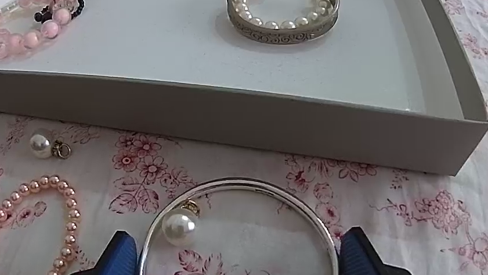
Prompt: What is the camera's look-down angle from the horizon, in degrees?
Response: 52°.

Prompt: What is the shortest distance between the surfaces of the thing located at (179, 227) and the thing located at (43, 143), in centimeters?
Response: 5.9 cm.

